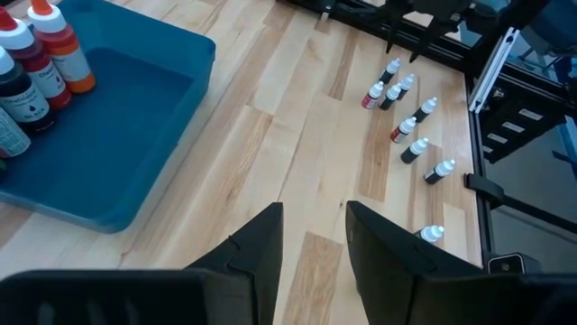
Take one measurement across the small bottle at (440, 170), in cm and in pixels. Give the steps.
Real size ≈ 4.7 cm
Opposite edges: (425, 181), (455, 161)
Size in pixels = √((455 − 425)² + (181 − 161)²) = 36 px
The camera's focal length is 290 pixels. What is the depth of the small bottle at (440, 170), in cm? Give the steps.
Distance = focal length × real size ÷ size in pixels = 290 × 4.7 ÷ 36 = 37.9 cm
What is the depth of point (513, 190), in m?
1.704
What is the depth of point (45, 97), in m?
0.314
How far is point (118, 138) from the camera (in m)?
0.341
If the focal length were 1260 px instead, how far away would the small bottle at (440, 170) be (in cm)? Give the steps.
Distance = focal length × real size ÷ size in pixels = 1260 × 4.7 ÷ 36 = 164.5 cm
